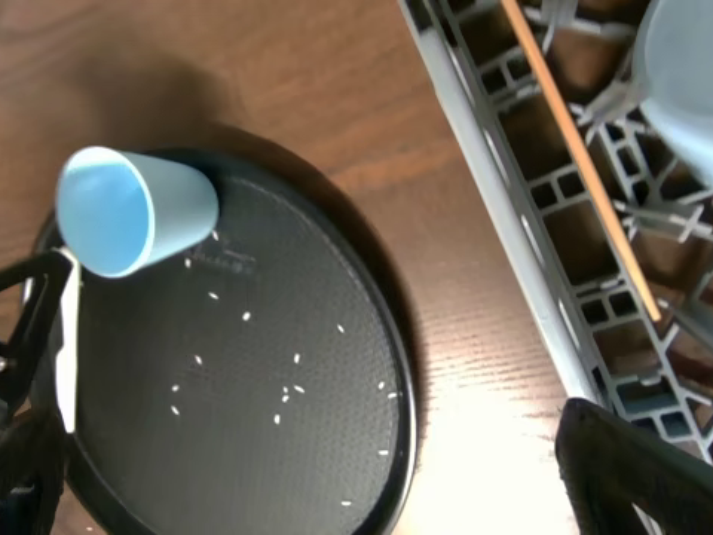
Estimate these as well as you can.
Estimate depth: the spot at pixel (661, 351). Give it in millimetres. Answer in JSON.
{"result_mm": 260}
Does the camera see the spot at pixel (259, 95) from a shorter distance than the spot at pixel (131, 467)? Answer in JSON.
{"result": true}
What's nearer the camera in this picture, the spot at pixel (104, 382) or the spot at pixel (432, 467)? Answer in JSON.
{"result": "spot at pixel (432, 467)"}
